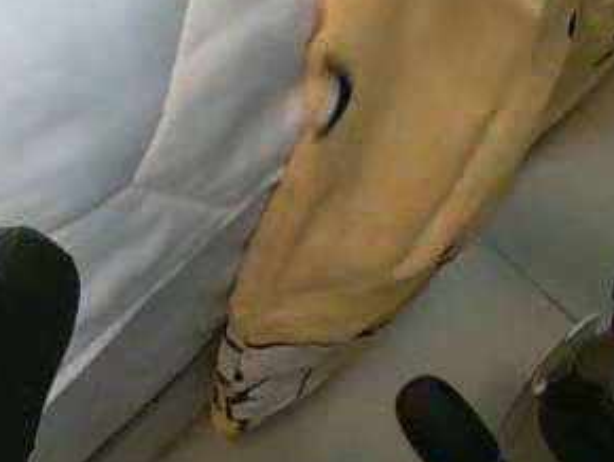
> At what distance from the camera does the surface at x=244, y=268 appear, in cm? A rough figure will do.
40 cm.
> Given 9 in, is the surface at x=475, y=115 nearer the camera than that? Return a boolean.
False
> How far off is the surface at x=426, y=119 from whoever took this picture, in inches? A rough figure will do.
14 in.
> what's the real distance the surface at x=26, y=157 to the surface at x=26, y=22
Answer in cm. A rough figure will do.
4 cm.
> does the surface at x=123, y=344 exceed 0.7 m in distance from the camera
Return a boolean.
False
